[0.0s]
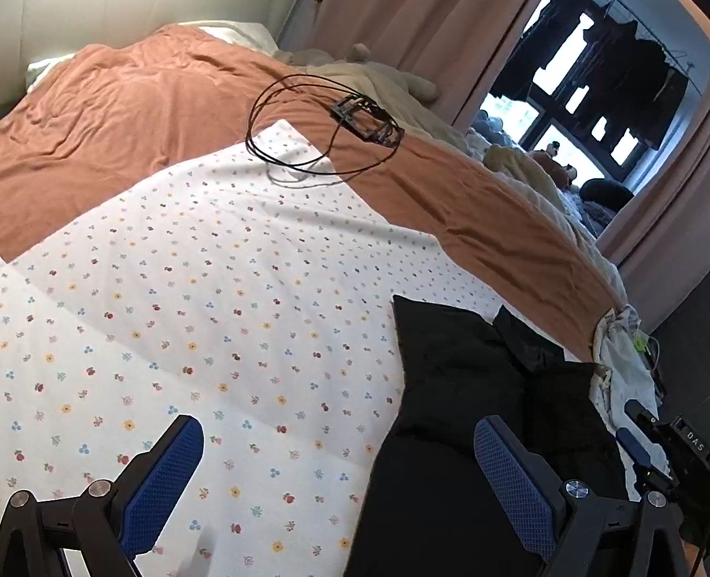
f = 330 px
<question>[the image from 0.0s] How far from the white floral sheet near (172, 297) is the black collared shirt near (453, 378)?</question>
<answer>29.8 cm</answer>
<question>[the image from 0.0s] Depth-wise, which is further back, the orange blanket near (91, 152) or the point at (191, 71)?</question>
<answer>The point at (191, 71)</answer>
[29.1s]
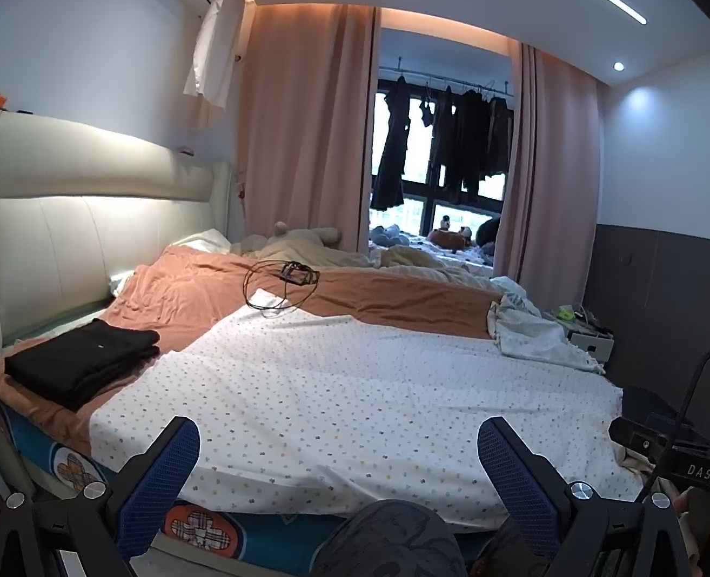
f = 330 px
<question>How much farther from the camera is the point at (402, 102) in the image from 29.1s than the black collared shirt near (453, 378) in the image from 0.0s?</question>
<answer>189.6 cm</answer>
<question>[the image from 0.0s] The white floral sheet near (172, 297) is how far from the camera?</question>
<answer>25.8 cm</answer>
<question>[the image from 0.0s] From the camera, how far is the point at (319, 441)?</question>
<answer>22.9 cm</answer>
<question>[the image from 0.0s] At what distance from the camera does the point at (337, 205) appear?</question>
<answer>52.7 cm</answer>
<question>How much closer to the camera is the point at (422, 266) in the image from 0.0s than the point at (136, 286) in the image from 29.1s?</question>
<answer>43.7 cm</answer>
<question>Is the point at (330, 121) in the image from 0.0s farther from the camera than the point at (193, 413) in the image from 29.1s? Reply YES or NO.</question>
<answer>YES</answer>
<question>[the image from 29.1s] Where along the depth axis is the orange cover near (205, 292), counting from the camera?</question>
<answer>105.7 cm</answer>
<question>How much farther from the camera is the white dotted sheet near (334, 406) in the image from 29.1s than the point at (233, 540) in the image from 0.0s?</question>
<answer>46.2 cm</answer>
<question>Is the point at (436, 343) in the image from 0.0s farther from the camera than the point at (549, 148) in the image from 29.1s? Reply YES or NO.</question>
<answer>NO</answer>
